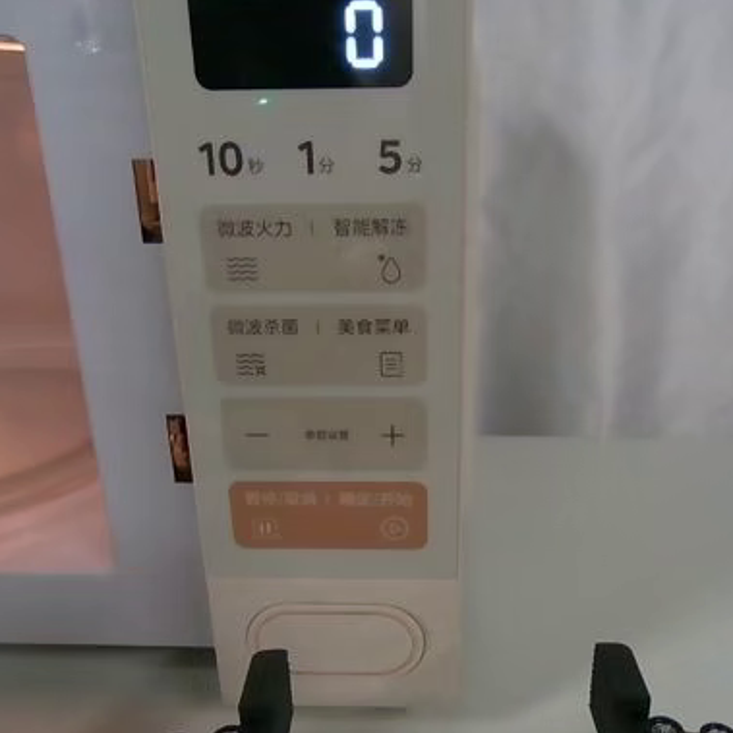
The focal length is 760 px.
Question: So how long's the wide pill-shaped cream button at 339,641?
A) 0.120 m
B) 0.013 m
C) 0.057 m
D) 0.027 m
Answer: C)

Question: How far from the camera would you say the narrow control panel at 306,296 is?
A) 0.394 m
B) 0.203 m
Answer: B)

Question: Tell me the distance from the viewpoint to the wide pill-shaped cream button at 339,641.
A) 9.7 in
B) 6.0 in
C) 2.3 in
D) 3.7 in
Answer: A)

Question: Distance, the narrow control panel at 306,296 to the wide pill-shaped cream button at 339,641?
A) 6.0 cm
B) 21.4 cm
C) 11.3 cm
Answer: C)

